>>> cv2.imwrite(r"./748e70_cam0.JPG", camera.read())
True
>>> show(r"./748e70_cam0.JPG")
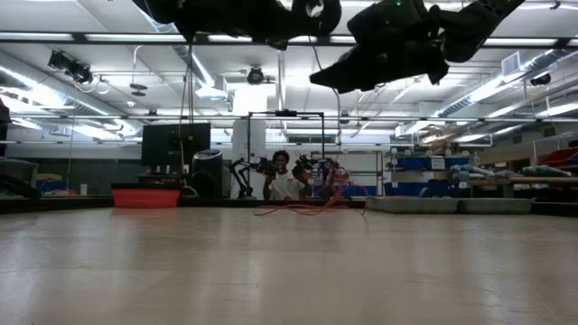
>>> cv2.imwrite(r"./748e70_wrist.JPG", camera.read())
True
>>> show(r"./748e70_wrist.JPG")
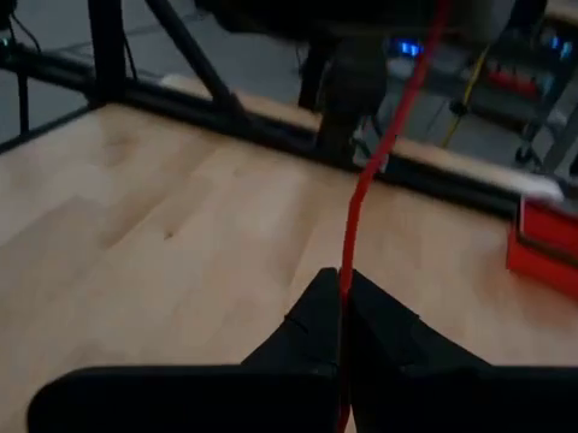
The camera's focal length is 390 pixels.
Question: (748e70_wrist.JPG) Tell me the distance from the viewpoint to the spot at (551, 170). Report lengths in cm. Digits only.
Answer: 229.2

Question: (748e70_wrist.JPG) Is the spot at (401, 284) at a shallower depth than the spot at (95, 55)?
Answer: Yes

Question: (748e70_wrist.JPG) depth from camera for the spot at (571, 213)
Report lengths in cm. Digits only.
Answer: 48.3

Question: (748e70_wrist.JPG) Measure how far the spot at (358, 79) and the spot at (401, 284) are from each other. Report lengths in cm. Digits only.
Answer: 26.0

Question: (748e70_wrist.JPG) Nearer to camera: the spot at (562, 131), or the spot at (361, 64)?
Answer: spot at (361, 64)

